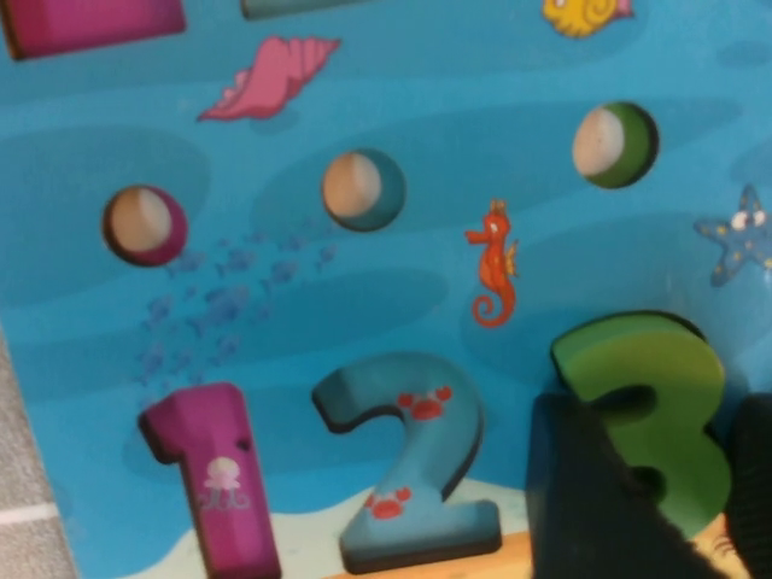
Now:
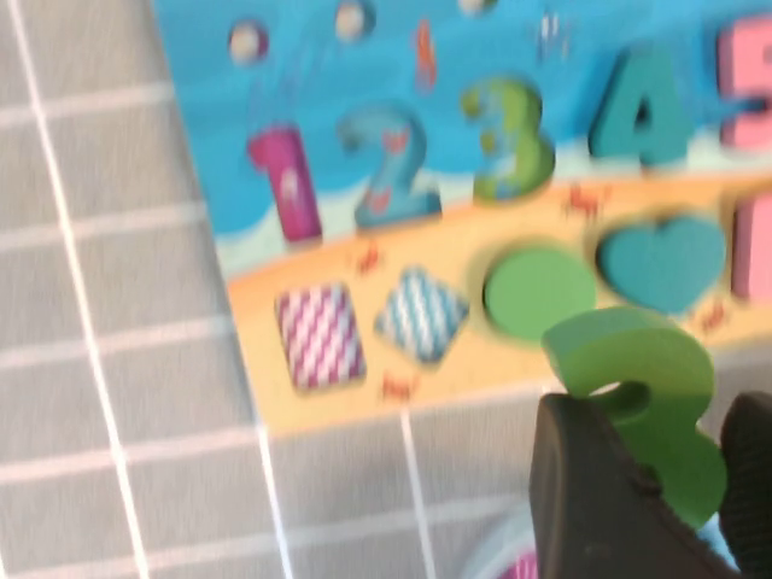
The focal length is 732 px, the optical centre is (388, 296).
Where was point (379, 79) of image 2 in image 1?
[403, 306]
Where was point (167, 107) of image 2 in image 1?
out of view
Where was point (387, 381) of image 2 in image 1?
out of view
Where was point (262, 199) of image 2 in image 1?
[167, 514]
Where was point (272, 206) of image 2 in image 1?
[185, 527]
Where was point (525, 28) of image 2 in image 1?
[696, 228]
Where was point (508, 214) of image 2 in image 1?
hidden
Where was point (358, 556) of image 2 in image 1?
out of view
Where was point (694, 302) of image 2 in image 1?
out of view
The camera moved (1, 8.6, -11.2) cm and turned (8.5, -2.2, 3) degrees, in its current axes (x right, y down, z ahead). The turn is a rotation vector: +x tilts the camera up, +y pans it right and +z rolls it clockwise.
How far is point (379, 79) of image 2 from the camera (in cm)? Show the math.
Same point in image 1: (403, 306)
Lens distortion: small
Without the rotation = (403, 306) rotated by (-8.5, 2.2, -3) degrees = (435, 414)
Shift in y = 414 - 79 = 335 px
Pixels from centre = 414 - 296 = 118 px
Depth = (focal length * move down - pixels from centre * move ahead) / shift = (732 * 8.6 - 118 * (-11.2)) / 335 = (6295.2 - (-1321.6)) / 335 = 7616.8 / 335 = 22.7 cm
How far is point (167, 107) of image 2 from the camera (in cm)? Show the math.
Same point in image 1: out of view, so can't triangulate
Depth by eye ≈ 23.1 cm
